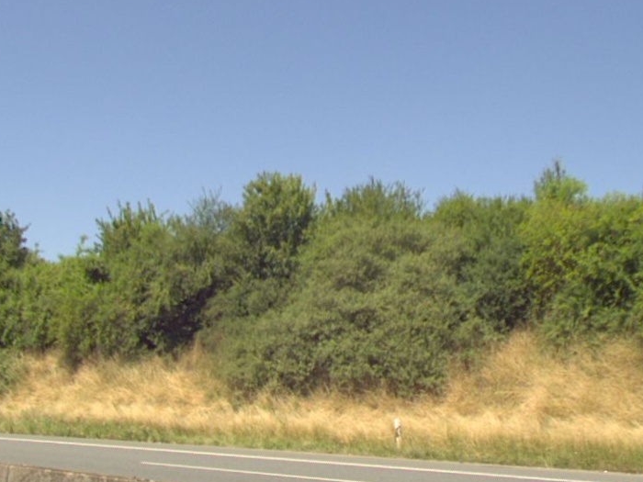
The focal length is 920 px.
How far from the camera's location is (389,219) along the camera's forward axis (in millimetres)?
35677

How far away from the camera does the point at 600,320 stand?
28.0 meters

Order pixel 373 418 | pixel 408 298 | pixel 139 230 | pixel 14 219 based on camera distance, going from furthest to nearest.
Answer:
pixel 14 219 > pixel 139 230 > pixel 408 298 > pixel 373 418

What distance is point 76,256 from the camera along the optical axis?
4779cm

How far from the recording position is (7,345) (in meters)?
45.8

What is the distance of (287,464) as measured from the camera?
809 inches

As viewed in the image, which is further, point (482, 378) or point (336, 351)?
point (336, 351)

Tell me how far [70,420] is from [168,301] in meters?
8.15

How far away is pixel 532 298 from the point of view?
29898 millimetres

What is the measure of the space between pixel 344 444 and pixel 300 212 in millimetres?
14788

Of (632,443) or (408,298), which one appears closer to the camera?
(632,443)

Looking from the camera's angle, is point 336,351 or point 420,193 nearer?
point 336,351

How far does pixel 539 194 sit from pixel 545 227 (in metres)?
1.25

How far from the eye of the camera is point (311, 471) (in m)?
18.4

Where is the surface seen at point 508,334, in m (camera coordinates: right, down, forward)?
(5.96, 2.96, 29.83)

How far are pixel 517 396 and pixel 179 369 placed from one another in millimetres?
16130

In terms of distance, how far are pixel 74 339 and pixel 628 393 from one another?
83.1ft

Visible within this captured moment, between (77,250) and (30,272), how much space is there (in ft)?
9.01

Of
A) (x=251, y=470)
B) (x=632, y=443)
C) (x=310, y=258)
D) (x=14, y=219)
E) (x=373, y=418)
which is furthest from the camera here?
(x=14, y=219)

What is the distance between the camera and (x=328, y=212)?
37.3 meters

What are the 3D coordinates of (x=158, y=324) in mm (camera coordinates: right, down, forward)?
(-7176, 3542, 39632)

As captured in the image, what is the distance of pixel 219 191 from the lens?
41381mm

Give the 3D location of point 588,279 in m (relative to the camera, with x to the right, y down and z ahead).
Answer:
(8.14, 1.20, 28.92)
